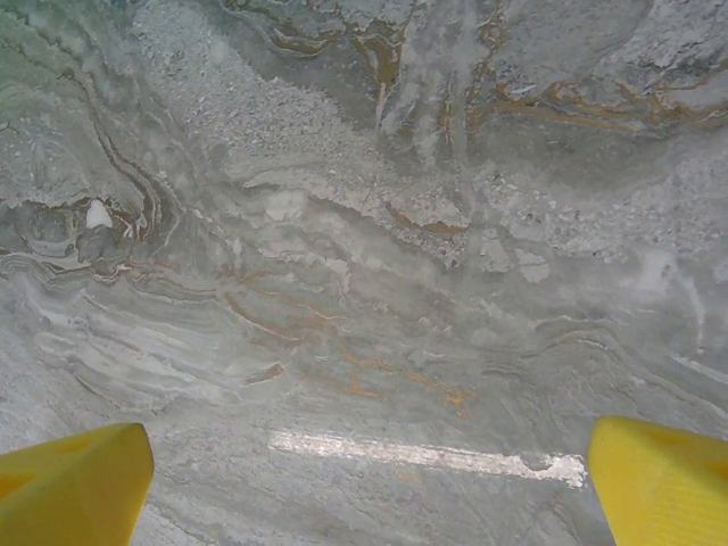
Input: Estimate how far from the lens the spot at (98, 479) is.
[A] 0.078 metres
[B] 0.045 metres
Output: A
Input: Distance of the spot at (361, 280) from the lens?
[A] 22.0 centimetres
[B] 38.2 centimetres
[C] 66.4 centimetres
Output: A
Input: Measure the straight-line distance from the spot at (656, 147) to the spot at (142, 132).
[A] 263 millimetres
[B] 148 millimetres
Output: A
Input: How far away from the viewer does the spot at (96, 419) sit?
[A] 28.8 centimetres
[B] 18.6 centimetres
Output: A
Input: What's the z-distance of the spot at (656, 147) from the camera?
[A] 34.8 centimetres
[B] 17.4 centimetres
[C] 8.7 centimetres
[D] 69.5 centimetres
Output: B
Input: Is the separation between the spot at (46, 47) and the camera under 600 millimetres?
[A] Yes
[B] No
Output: A
